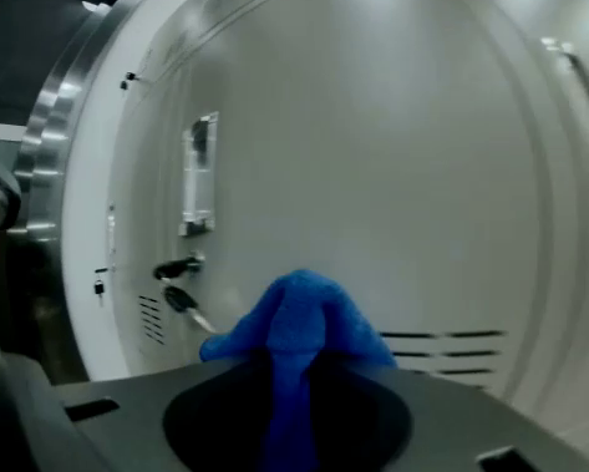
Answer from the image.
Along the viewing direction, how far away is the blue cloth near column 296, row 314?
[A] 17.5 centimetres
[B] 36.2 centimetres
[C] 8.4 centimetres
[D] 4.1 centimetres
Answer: C
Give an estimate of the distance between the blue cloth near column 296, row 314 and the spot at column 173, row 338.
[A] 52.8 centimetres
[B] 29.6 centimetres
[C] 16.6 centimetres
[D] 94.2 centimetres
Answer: C
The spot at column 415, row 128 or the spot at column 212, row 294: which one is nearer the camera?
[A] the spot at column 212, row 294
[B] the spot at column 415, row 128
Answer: B
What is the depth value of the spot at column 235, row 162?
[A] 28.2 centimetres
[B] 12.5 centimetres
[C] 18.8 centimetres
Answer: B
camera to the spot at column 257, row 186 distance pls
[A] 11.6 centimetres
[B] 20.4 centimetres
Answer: A
